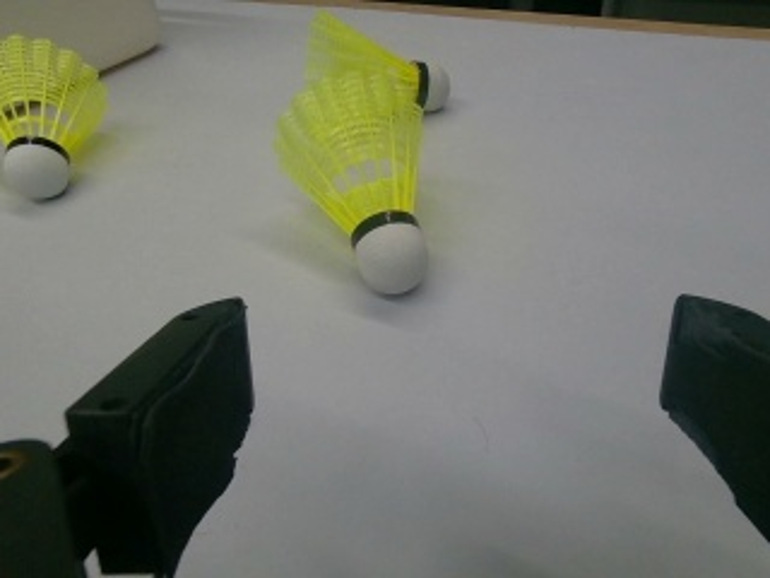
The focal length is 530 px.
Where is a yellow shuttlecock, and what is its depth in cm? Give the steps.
Location: (37, 90)
Edges: (14, 36), (69, 165)
Span in pixels = √((69 − 14)² + (165 − 36)²) = 140 px
Physical span ≈ 7.2 cm
Distance = focal length × physical span / span in pixels = 530 × 7.2 / 140 = 27.3 cm
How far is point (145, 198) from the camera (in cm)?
25.9
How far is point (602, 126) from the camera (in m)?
0.285
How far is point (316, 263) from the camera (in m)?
0.212
